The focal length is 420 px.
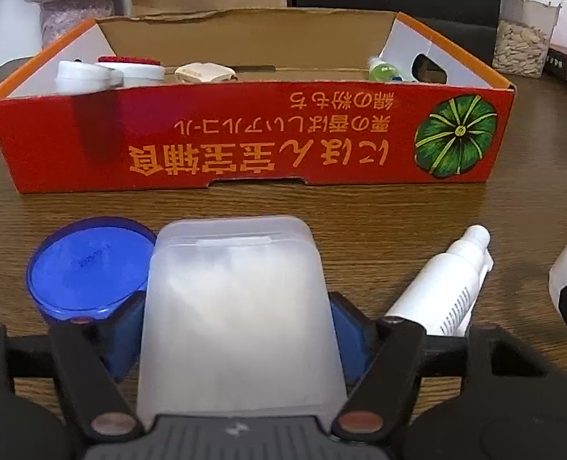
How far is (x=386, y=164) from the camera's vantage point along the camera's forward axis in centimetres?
25.9

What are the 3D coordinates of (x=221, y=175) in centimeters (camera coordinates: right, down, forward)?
(-3.7, -3.3, 25.3)

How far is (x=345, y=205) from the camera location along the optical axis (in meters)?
0.253

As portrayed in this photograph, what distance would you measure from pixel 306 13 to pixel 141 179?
0.271m

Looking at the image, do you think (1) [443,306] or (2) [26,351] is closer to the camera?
(2) [26,351]

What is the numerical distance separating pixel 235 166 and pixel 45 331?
0.143m

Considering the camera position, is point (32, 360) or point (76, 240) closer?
point (32, 360)

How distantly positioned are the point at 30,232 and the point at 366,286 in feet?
0.632

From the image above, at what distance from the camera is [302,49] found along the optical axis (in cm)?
42.5

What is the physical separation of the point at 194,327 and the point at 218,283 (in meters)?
0.017

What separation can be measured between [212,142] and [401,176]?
0.401 ft

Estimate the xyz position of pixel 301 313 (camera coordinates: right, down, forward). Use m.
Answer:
(0.006, 0.025, 0.127)

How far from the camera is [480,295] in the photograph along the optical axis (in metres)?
0.198

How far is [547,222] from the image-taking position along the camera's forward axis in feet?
0.809

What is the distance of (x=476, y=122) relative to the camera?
0.797ft

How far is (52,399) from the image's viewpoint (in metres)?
0.140

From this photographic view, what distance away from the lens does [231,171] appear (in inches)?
9.87

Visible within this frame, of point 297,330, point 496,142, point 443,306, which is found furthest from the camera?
point 496,142

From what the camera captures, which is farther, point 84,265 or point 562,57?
point 562,57

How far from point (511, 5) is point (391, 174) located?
0.379 metres

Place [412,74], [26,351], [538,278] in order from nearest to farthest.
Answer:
[26,351] → [538,278] → [412,74]

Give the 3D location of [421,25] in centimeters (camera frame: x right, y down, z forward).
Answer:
(13.7, -19.2, 35.7)

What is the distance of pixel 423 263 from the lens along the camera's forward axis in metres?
0.216
